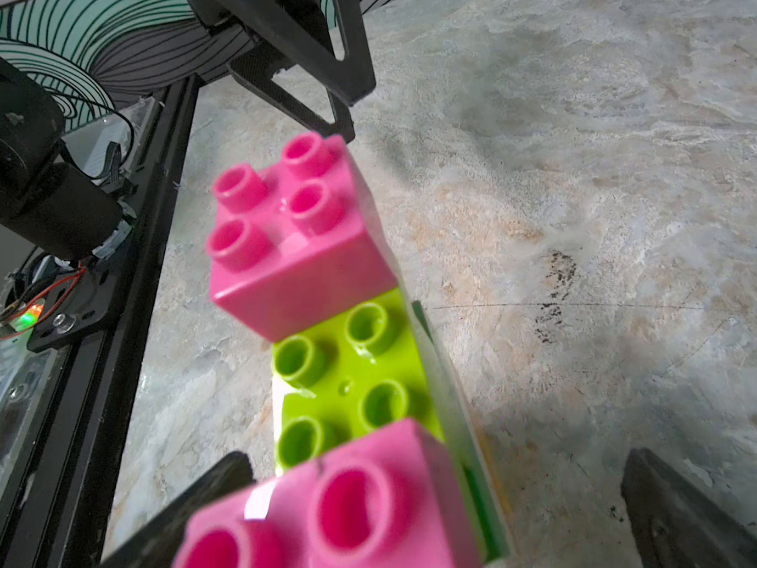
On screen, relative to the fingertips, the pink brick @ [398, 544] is lower.
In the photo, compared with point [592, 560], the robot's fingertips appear higher.
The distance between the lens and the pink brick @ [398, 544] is 1.6 inches.
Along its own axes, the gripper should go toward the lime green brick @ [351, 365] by 0.7 inches left and 1.4 inches up.
